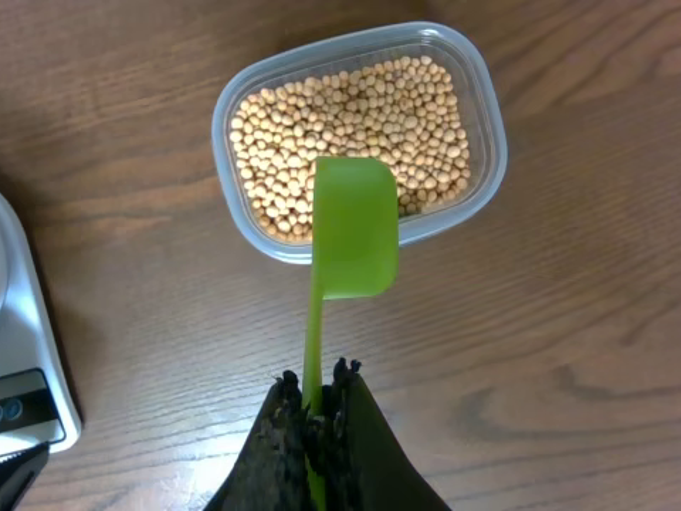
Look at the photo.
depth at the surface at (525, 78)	34.0 centimeters
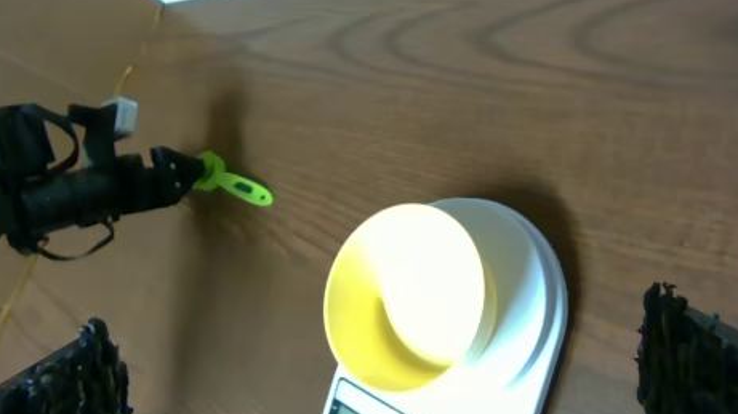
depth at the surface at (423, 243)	35.9 centimeters
